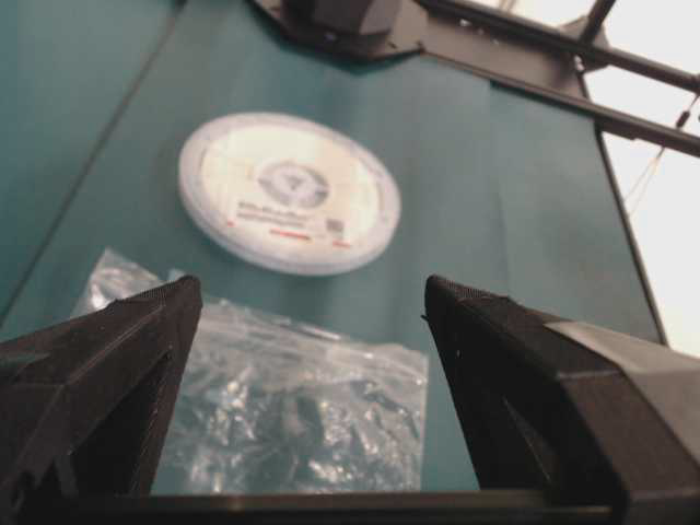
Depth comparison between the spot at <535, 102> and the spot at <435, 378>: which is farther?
spot at <535, 102>
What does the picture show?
A gripper's two dark fingers are over a teal surface holding a round white reel-like object and a clear plastic bag, with a dark metal frame behind.
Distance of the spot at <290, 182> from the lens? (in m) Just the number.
0.538
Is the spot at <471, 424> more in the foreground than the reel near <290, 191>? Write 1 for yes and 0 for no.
1
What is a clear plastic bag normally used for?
Holding and storing small items.
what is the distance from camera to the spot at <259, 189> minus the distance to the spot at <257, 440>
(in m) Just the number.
0.131
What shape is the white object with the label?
It is round, like a disc.
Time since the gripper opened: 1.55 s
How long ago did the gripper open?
The gripper opened 1.55 s ago.
